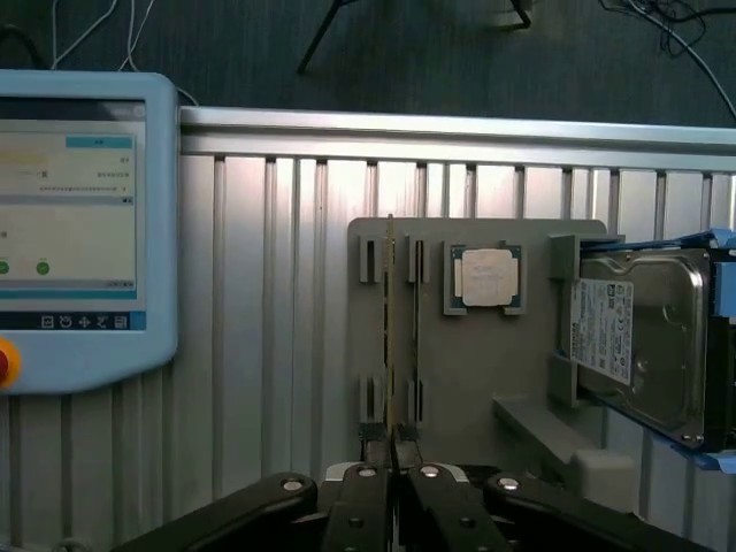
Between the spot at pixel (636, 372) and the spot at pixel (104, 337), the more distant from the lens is the spot at pixel (104, 337).
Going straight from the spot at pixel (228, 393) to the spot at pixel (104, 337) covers 99 mm.
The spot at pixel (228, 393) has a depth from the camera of 358 mm.
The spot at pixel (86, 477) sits 357 mm from the camera.
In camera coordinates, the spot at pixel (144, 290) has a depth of 322 mm.
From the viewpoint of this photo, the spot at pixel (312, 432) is 363 mm away.
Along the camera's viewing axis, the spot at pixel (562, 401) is 341 mm out.
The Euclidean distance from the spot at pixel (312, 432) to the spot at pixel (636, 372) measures 235 mm.
